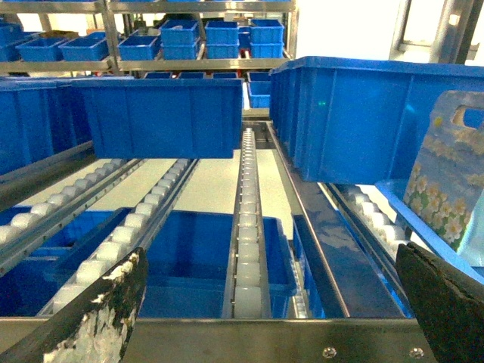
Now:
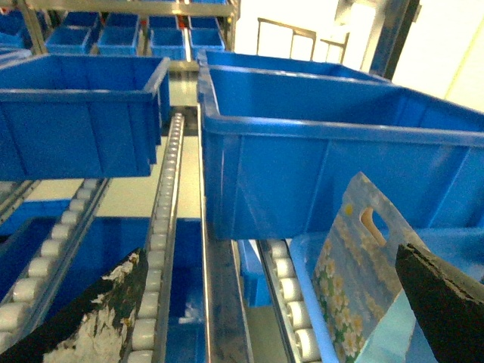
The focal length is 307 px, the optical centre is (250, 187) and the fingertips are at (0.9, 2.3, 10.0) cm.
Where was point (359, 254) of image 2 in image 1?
[454, 151]
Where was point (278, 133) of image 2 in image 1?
[365, 68]
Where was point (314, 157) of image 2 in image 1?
[397, 94]
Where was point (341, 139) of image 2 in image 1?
[424, 74]
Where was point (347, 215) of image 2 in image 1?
[437, 126]
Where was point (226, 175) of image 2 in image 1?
[316, 111]
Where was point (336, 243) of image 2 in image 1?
[426, 160]
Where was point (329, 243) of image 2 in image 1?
[418, 165]
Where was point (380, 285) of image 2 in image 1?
[481, 158]
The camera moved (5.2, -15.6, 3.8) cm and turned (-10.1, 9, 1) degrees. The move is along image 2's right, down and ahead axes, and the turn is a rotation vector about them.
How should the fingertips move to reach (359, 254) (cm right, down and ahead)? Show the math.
In image 1: (454, 151)
Lens distortion: small
Corrected for the turn = (454, 151) rotated by (10.1, -9, -1) degrees = (395, 97)
Disparity in y = 97 - 254 = -157 px
Pixels from centre = 97 - 187 = -90 px
Depth = (focal length · move down - pixels from centre · move ahead) / disparity = (307 · (-15.6) - (-90) · 3.8) / (-157) = (-4789.2 - (-342)) / (-157) = -4447.2 / (-157) = 28.3 cm
Right of the camera ≈ 10.2 cm
Down from the camera ≈ 6.2 cm
Offset = (right, down, depth) - fingertips = (10.2, 6.2, 28.3) - (0.9, 2.3, 10.0) = (9.3, 3.9, 18.3) cm
Between the fingers? no
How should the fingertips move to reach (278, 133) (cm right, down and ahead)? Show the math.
In image 1: (365, 68)
Lens distortion: small
Corrected for the turn = (365, 68) rotated by (10.1, -9, -1) degrees = (317, 6)
Disparity in y = 6 - 133 = -127 px
Pixels from centre = 6 - 187 = -181 px
Depth = (focal length · move down - pixels from centre · move ahead) / disparity = (307 · (-15.6) - (-181) · 3.8) / (-127) = (-4789.2 - (-687.8)) / (-127) = -4101.4 / (-127) = 32.3 cm
Right of the camera = (x - centre x) · depth / focal length = (278 - 250) · 32.3 / 307 = 2.9 cm
Down from the camera = (y - centre y) · depth / focal length = (133 - 187) · 32.3 / 307 = -5.7 cm
Offset = (right, down, depth) - fingertips = (2.9, -5.7, 32.3) - (0.9, 2.3, 10.0) = (2.0, -8.0, 22.3) cm
Between the fingers? no
